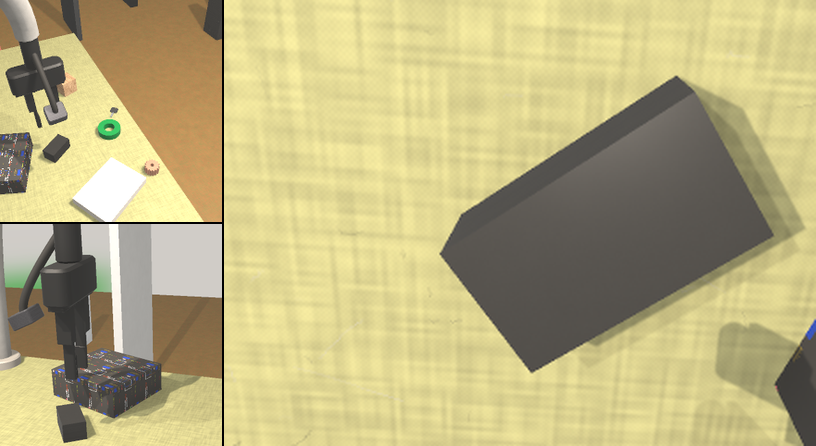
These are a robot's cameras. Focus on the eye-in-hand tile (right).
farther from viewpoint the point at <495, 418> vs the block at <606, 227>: the point at <495, 418>
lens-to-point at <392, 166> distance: 193 mm
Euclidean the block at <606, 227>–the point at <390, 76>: 71 mm
